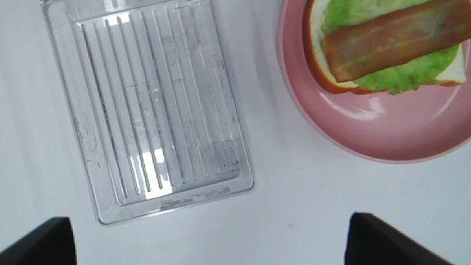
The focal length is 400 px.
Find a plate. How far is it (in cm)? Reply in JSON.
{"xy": [412, 126], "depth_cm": 37.1}
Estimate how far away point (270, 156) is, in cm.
37.4
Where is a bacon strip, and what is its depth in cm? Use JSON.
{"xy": [401, 36], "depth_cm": 33.8}
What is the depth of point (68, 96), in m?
0.367
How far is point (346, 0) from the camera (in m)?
0.343
